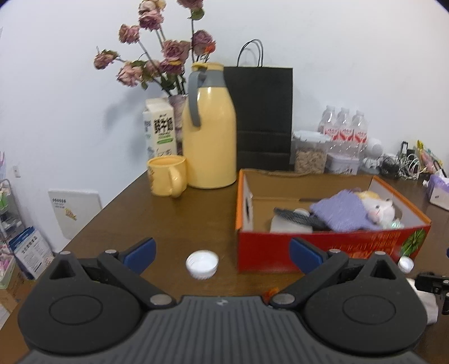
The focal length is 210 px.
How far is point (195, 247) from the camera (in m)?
0.319
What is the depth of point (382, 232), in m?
0.217
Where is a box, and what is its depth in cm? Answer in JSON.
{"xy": [346, 242], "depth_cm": 22.6}
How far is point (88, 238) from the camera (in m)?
0.326
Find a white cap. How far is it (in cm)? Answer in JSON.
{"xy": [202, 265], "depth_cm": 26.2}
